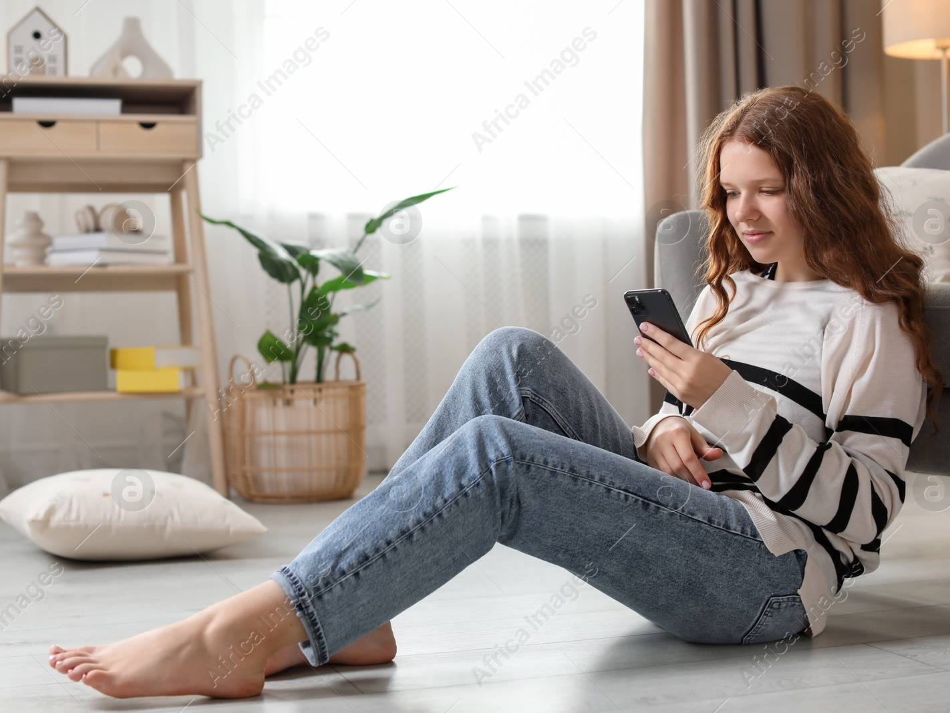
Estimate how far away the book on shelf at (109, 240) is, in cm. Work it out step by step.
Opposite edges: (52, 240), (167, 243)
True span ≈ 24.1 cm
Span in pixels = √((167 − 52)² + (243 − 240)²) = 115 px
Focal length ≈ 980 px
Depth = focal length × true span ÷ span in pixels = 980 × 24.1 ÷ 115 = 205.4 cm
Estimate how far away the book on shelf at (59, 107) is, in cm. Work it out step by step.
Opposite edges: (11, 105), (121, 107)
True span ≈ 22.5 cm
Span in pixels = √((121 − 11)² + (107 − 105)²) = 110 px
Depth = focal length × true span ÷ span in pixels = 980 × 22.5 ÷ 110 = 200.5 cm
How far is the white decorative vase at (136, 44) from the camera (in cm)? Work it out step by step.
Opposite edges: (89, 74), (173, 74)
True span ≈ 18.3 cm
Span in pixels = 173 − 89 = 84 px
Depth = focal length × true span ÷ span in pixels = 980 × 18.3 ÷ 84 = 213.5 cm
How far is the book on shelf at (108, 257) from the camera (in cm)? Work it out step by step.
Opposite edges: (46, 257), (170, 257)
True span ≈ 25.8 cm
Span in pixels = 170 − 46 = 124 px
Depth = focal length × true span ÷ span in pixels = 980 × 25.8 ÷ 124 = 203.9 cm
